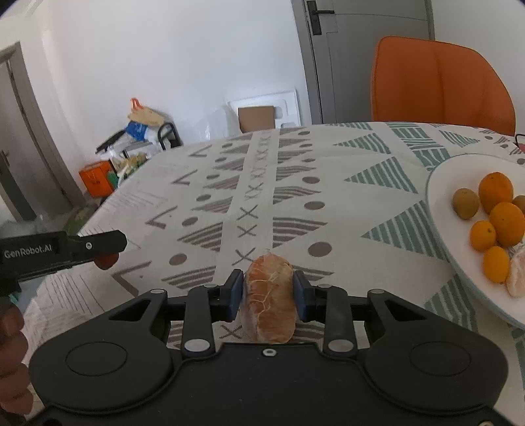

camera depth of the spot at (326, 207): 22 cm
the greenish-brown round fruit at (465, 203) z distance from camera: 16 cm
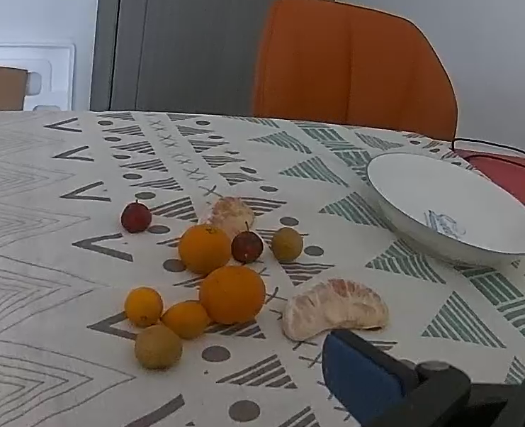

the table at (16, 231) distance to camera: 38 cm
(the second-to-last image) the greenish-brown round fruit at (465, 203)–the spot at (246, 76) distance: 154 cm
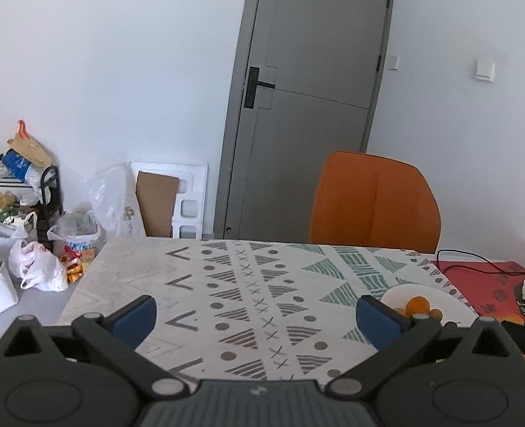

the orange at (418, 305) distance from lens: 42 cm
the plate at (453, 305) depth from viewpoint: 44 cm
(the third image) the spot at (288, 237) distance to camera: 197 cm
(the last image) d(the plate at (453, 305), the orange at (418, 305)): 9 cm
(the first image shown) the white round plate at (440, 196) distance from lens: 17 cm
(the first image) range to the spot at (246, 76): 138 cm
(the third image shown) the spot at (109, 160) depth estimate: 159 cm
